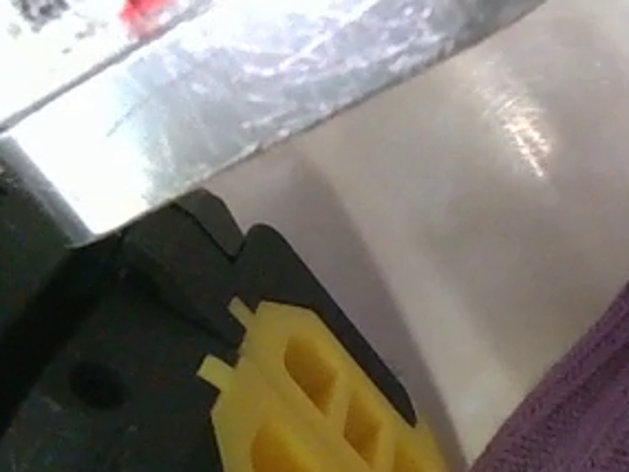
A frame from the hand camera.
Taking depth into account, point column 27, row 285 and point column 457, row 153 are 83 mm apart.
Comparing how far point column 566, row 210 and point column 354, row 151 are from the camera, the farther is point column 354, row 151.
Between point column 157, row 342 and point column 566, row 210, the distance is 72 mm.
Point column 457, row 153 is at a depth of 151 mm.
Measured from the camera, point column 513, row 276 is 141 mm away.
